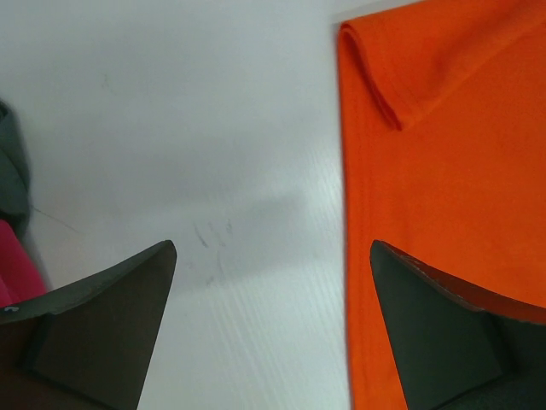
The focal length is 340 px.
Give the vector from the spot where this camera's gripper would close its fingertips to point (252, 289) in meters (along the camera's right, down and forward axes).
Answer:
(-0.014, 0.038, 0.083)

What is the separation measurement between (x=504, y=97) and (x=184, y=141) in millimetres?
214

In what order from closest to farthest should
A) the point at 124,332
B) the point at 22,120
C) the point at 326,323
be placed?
the point at 124,332, the point at 22,120, the point at 326,323

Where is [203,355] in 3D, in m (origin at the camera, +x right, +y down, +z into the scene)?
(-0.051, 0.104, 0.239)

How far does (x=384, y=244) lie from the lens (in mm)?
136

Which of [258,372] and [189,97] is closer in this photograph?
[189,97]

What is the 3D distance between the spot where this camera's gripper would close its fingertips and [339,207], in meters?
0.092

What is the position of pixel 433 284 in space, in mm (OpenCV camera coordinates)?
(45, 21, 93)

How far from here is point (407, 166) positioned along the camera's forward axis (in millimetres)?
225

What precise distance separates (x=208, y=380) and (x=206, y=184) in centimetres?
14.4

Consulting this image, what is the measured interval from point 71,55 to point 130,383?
188 mm

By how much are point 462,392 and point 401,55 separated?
192 mm

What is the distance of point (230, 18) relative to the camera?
199mm

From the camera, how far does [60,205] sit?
0.212 m

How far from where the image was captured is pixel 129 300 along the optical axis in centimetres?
10.4

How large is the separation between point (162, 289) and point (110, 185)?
108 mm

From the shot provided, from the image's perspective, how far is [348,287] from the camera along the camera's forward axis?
9.37 inches

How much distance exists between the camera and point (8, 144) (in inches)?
7.67

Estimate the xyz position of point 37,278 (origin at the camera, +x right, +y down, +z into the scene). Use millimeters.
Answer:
(-148, 43, 207)

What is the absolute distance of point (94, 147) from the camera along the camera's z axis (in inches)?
8.15

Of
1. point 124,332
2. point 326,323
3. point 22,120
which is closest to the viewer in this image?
point 124,332

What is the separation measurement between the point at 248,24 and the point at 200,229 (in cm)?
13.1

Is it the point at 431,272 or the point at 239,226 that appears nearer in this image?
the point at 431,272

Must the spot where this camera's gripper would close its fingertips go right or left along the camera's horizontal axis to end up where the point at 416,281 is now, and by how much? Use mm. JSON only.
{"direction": "right", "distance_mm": 45}

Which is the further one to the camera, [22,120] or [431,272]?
[22,120]

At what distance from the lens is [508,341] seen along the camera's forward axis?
6.2 centimetres

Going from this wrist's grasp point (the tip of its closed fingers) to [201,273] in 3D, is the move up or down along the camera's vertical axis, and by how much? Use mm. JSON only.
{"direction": "down", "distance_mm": 26}
